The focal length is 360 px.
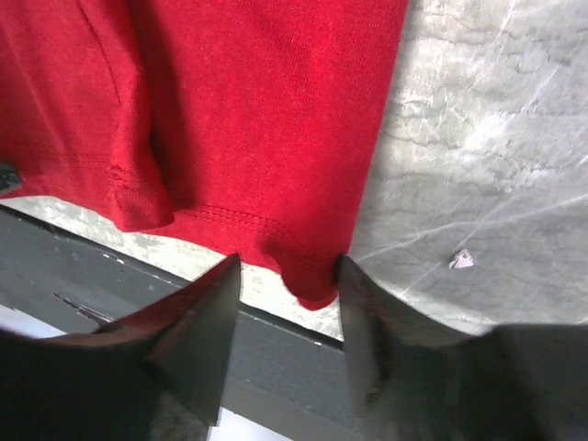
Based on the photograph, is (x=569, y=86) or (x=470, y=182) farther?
(x=470, y=182)

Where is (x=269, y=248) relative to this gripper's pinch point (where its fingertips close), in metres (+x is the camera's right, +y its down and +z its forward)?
(-0.008, -0.006, 0.006)

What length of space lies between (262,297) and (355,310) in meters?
0.105

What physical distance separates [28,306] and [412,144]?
0.346 m

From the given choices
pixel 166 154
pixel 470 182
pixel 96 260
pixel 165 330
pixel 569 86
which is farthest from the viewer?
pixel 96 260

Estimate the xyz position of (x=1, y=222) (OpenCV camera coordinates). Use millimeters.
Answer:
(-214, 3, 254)

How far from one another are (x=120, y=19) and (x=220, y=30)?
0.112 feet

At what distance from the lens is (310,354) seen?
19.9 cm

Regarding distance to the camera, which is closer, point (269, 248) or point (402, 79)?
point (402, 79)

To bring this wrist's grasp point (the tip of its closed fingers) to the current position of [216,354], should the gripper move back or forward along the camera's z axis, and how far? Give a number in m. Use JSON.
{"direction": "back", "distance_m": 0.045}

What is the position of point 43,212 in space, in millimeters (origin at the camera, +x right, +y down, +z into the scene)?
(-166, -4, 229)

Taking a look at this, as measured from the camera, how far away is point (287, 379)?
0.220m

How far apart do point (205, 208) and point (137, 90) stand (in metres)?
0.055

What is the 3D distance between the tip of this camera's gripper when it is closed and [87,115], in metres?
0.107

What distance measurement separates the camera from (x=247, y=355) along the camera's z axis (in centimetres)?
22.2

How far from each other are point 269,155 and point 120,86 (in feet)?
0.193

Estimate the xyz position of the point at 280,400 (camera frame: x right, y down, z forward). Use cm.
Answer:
(-1.4, 11.8, 23.4)

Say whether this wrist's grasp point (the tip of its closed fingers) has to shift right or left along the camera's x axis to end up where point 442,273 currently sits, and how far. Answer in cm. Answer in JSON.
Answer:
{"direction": "right", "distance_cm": 6.1}

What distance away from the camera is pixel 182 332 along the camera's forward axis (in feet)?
0.247

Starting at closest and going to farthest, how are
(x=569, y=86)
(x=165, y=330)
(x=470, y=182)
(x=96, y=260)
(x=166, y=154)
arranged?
1. (x=165, y=330)
2. (x=569, y=86)
3. (x=470, y=182)
4. (x=166, y=154)
5. (x=96, y=260)

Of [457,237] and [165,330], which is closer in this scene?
[165,330]

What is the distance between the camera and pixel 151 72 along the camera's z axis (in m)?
0.132

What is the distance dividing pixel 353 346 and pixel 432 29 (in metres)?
0.090

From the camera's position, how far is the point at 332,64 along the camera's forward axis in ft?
0.345

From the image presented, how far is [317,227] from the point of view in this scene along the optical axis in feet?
0.441

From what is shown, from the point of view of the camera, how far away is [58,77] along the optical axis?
148mm

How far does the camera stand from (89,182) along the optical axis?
17.7 centimetres
